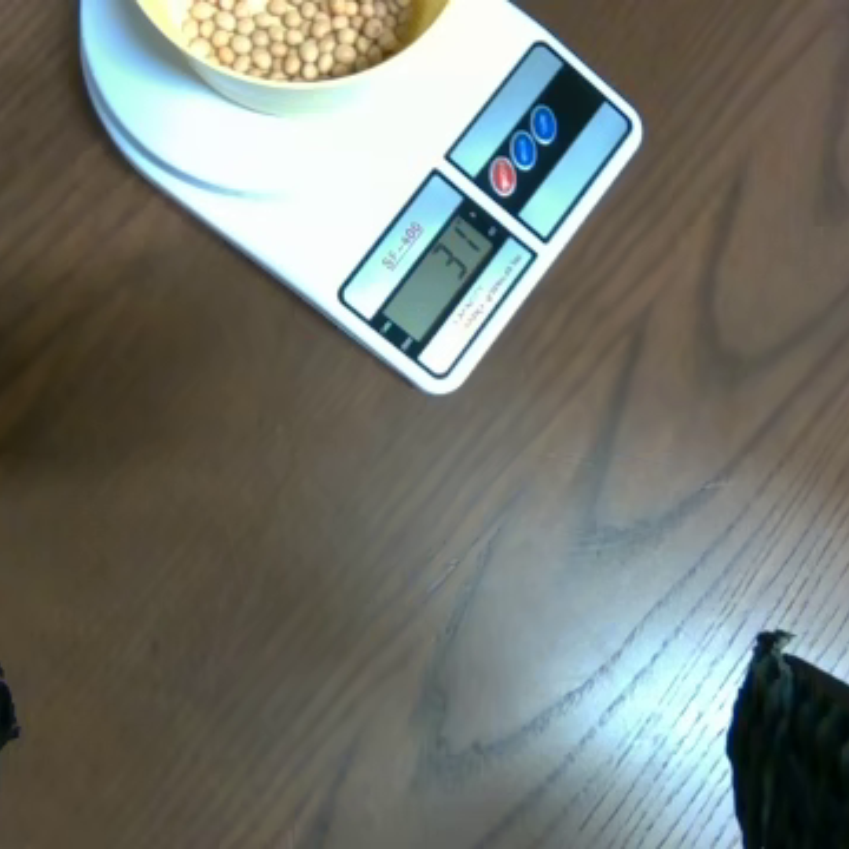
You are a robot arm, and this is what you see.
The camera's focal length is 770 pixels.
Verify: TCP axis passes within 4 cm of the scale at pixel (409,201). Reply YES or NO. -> YES
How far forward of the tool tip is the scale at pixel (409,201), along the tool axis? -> about 24.5 cm
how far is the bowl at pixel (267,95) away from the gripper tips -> about 22.4 cm
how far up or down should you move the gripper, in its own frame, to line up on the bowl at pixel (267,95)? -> 5.9 cm up
